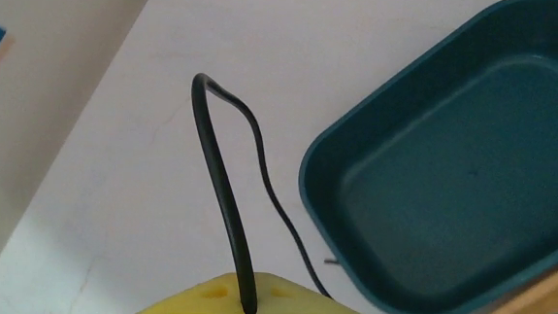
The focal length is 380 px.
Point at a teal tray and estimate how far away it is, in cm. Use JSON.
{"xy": [429, 186], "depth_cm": 32.5}
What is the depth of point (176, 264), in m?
0.43
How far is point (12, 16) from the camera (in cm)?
55.8
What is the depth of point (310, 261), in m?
0.35
